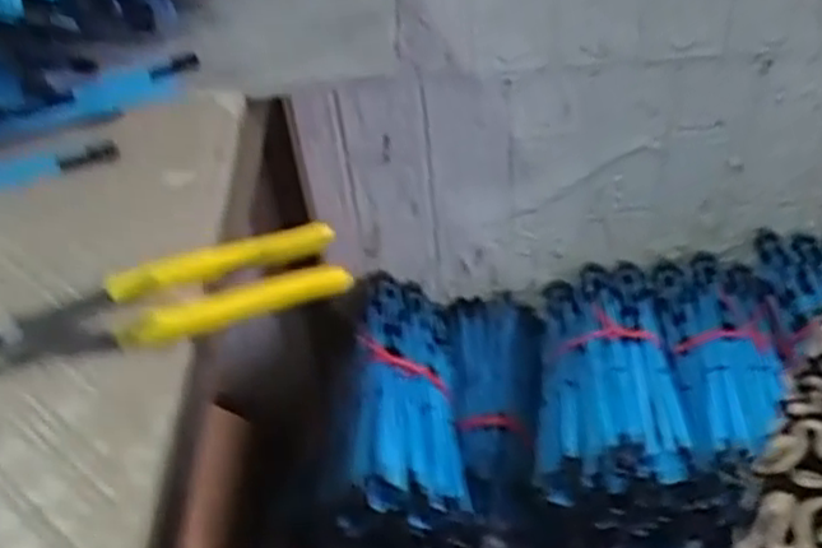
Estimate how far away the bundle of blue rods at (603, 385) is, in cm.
80.6
